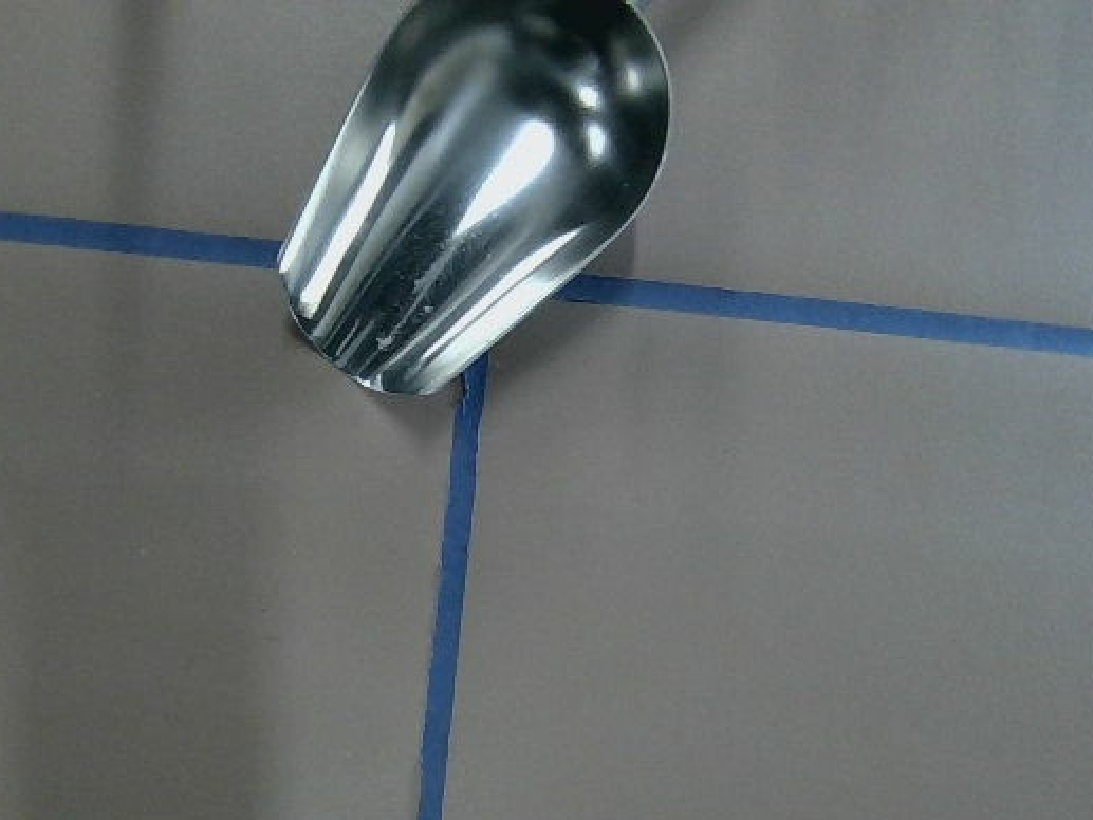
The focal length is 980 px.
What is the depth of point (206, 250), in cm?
35.1
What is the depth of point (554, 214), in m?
0.331
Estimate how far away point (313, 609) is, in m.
0.360
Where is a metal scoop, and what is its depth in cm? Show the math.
Position in the image: (478, 191)
Edges: (348, 116), (604, 250)
Span in the image = √((604 - 348)² + (250 - 116)²) = 289 px
Real span ≈ 9.7 cm
Depth = focal length × real span / span in the image = 980 × 9.7 / 289 = 32.9 cm
